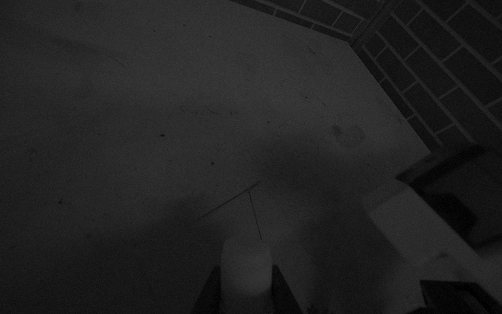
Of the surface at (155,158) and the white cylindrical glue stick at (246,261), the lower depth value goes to the white cylindrical glue stick at (246,261).
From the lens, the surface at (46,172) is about eleven centimetres away.
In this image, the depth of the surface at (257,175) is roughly seventeen centimetres.
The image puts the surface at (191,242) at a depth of thirteen centimetres.
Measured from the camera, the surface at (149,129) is fifteen centimetres away.
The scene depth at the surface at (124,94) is sixteen centimetres.
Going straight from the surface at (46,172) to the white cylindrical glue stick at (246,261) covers fourteen centimetres.
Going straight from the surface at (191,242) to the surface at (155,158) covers seven centimetres.
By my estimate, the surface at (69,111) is thirteen centimetres from the camera.
